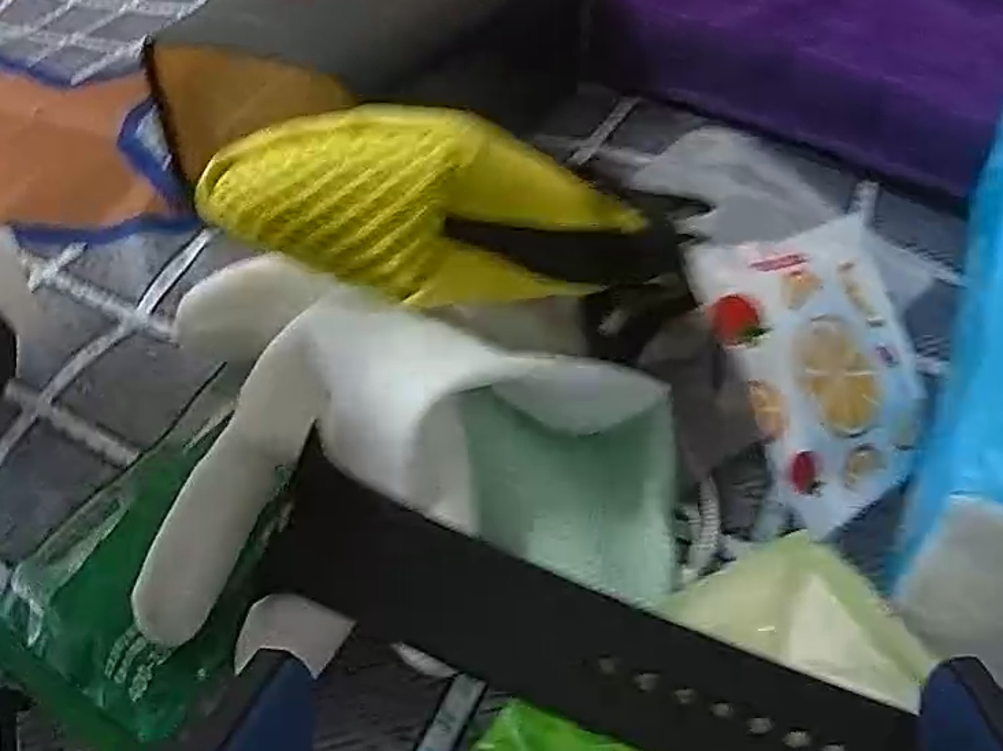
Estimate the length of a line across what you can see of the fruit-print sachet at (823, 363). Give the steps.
Real size ≈ 6.1 cm
Edge pixels: (780, 239), (873, 505)
Size in pixels = √((873 − 780)² + (505 − 239)²) = 282 px
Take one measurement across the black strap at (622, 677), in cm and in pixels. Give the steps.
Real size ≈ 2.0 cm
Edge pixels: (600, 732), (650, 613)
Size in pixels = √((650 − 600)² + (732 − 613)²) = 129 px
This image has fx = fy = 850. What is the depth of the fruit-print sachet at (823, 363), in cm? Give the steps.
Depth = focal length × real size ÷ size in pixels = 850 × 6.1 ÷ 282 = 18.4 cm
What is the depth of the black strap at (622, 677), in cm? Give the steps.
Depth = focal length × real size ÷ size in pixels = 850 × 2.0 ÷ 129 = 13.2 cm
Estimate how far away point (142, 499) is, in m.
0.15
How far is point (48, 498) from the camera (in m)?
0.16
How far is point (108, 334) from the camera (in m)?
0.19
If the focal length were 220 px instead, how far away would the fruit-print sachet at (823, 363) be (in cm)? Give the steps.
Depth = focal length × real size ÷ size in pixels = 220 × 6.1 ÷ 282 = 4.8 cm
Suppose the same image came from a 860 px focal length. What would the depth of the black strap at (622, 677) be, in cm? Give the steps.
Depth = focal length × real size ÷ size in pixels = 860 × 2.0 ÷ 129 = 13.3 cm
